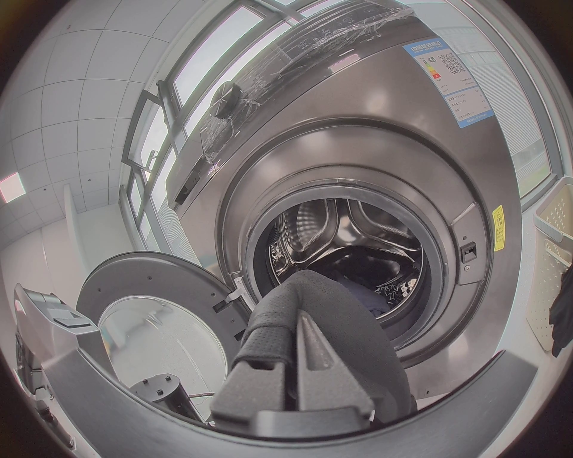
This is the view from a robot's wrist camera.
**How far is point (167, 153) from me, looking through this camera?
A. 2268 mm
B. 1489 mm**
B

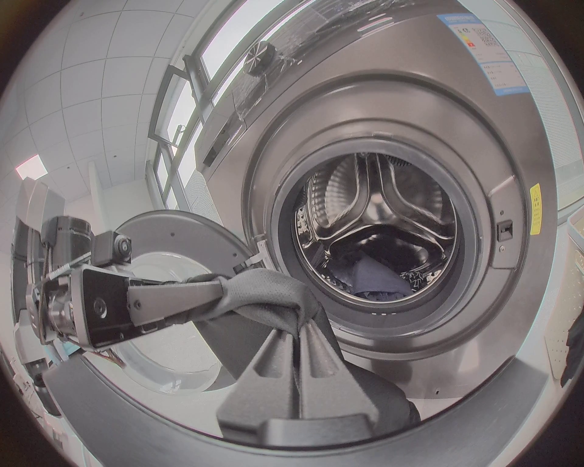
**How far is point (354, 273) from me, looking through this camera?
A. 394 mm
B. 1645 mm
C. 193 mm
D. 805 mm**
A

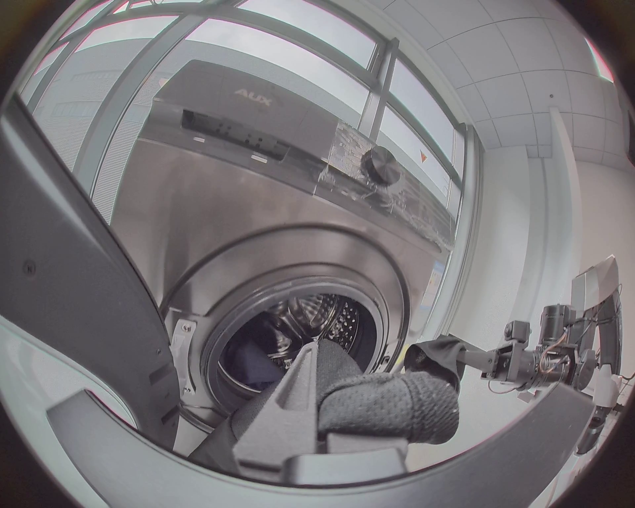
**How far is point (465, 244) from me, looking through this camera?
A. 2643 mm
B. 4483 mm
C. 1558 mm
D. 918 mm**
C

